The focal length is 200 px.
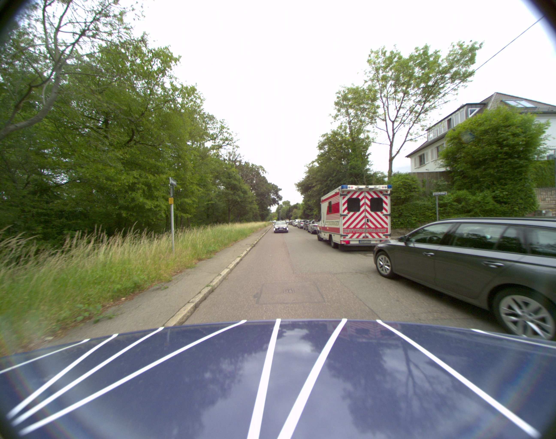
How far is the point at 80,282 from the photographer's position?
12.3 ft

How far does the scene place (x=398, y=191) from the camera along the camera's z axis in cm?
1400

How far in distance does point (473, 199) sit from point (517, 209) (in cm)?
220

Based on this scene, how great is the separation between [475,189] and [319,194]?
45.7 feet

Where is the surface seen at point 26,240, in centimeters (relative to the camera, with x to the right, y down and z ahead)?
(-846, 64, 653)

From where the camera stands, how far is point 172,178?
36.2 feet

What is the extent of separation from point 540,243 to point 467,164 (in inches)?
644

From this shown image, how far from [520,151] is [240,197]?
24874 mm

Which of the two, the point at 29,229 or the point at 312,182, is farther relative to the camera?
the point at 312,182

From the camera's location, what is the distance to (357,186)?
18.2 metres

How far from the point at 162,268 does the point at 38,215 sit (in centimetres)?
578

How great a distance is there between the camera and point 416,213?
13.7 meters

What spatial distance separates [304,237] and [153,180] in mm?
12227

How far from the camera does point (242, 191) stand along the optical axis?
27427 mm

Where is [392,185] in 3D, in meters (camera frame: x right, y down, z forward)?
(8.56, -2.74, 14.81)

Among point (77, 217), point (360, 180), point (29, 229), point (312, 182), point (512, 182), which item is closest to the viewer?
point (29, 229)

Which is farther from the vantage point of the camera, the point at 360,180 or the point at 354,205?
the point at 360,180

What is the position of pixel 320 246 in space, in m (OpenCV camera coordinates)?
(2.45, 1.48, 11.51)

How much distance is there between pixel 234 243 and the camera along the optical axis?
12831mm

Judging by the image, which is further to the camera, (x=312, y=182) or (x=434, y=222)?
(x=312, y=182)

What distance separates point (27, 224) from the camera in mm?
7382

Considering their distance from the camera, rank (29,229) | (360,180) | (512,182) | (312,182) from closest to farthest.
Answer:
1. (29,229)
2. (512,182)
3. (360,180)
4. (312,182)

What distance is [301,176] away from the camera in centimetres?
2576
